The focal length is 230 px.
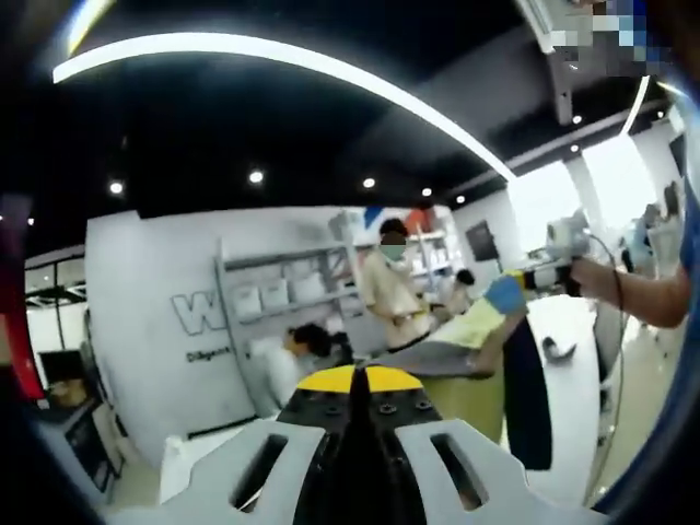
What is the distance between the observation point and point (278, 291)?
2.23 metres

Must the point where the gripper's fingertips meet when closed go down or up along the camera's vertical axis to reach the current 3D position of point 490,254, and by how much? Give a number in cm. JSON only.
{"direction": "up", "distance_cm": 13.3}

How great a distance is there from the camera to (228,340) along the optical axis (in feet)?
7.42

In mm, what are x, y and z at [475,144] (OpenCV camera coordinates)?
(1577, -1557, 2492)

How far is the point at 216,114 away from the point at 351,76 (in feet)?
4.48

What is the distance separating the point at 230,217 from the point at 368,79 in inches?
90.98

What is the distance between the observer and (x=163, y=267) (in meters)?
1.96

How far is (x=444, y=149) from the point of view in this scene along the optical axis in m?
3.34

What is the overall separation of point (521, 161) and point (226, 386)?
6.45 m

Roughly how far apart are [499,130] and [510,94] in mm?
897

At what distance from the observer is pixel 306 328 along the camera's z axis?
149.0 cm

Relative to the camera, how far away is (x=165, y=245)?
6.640 ft

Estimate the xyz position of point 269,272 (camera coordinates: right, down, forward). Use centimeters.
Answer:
(-109.2, 12.4, 282.7)

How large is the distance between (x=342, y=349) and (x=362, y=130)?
8.468 feet

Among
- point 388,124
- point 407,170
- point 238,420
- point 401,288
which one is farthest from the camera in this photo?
point 407,170

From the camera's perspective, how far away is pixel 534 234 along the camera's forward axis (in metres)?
4.39

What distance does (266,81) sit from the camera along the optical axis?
148.4 centimetres

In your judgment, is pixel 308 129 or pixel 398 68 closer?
pixel 398 68

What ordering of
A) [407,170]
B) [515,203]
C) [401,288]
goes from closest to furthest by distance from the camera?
[401,288] < [407,170] < [515,203]

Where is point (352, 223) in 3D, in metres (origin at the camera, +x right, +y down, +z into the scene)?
(-0.037, -0.523, 3.065)

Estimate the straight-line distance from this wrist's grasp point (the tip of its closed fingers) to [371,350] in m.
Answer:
2.23

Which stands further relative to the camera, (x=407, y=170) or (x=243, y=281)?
(x=407, y=170)

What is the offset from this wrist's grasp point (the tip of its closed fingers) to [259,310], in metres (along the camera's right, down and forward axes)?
(-0.916, 0.400, 1.951)

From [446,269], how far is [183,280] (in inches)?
180.35

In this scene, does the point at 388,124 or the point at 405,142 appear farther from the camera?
the point at 405,142

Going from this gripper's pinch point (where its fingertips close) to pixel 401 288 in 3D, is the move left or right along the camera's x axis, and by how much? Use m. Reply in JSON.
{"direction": "right", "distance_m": 0.344}

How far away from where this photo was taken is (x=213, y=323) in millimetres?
2220
